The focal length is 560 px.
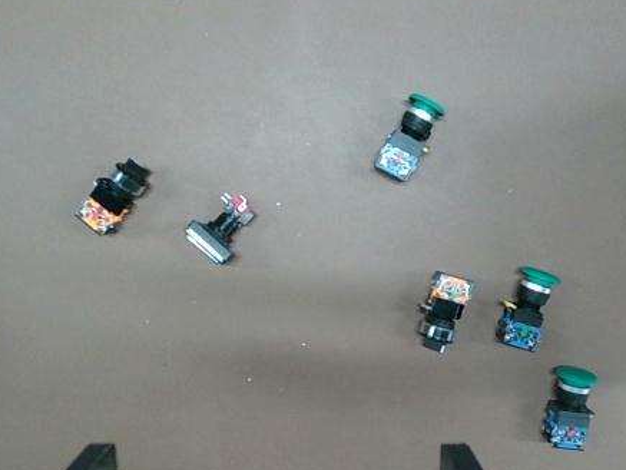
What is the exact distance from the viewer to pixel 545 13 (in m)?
0.536

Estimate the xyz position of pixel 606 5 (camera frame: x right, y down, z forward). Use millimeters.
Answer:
(280, -219, 534)

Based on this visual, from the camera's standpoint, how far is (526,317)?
20.90 inches

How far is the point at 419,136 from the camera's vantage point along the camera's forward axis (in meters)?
0.529

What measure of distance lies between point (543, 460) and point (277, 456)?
278mm

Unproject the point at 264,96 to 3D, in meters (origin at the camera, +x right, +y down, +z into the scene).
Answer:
(-0.048, -0.134, 0.548)

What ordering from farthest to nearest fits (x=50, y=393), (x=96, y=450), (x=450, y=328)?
(x=50, y=393), (x=450, y=328), (x=96, y=450)

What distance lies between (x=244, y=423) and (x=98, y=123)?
0.338m

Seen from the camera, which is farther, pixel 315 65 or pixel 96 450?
pixel 315 65

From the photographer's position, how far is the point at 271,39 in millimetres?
544

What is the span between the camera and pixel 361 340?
22.08 inches

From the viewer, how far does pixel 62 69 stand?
1.810 feet

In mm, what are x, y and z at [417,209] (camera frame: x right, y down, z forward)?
(103, -24, 551)

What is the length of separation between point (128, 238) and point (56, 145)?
0.116 m

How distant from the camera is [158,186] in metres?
0.556

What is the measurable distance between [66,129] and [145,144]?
80mm

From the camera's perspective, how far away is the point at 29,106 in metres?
0.555

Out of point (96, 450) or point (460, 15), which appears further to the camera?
point (460, 15)

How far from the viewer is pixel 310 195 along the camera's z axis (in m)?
0.553

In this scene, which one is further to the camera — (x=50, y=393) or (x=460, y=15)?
(x=50, y=393)

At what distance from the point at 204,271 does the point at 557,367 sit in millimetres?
373

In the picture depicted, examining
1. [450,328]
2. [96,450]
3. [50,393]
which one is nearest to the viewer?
[96,450]

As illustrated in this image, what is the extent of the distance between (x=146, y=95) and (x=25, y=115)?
125mm
